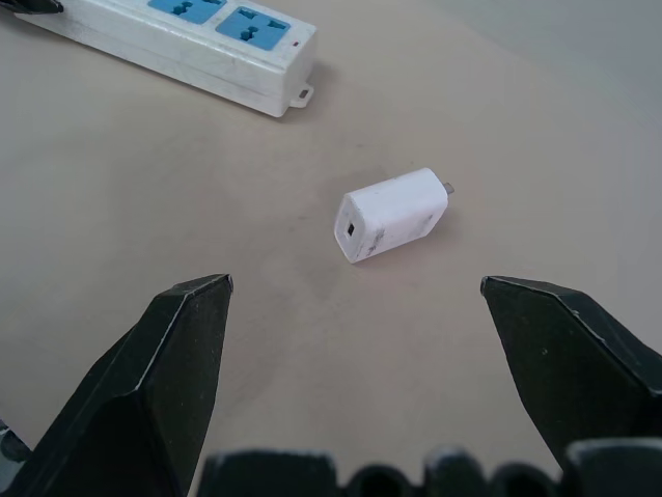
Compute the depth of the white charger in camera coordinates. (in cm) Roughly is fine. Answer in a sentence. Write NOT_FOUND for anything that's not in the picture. I'd say 19 cm.
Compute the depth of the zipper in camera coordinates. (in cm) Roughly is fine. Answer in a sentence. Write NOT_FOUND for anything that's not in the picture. NOT_FOUND
